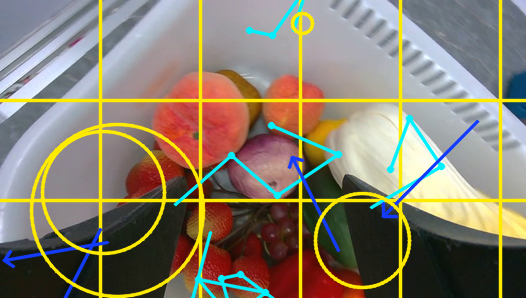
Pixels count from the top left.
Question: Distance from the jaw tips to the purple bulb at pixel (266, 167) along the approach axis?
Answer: Around 61 mm.

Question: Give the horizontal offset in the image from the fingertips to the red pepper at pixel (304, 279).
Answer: Right: 34 mm.

